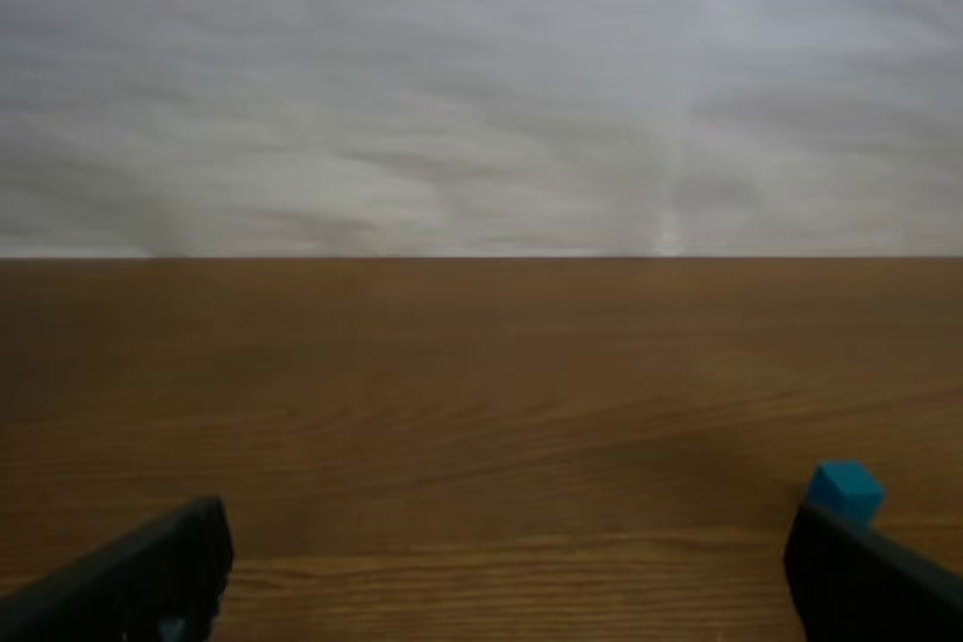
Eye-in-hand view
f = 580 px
how far is the blue cube in front of gripper along the direction its pointing
(a) 0.186 meters (b) 0.116 meters
a

What is the lateral distance, with direction, from the gripper tips to the blue cube?
(a) left by 0.180 meters (b) right by 0.180 meters
b

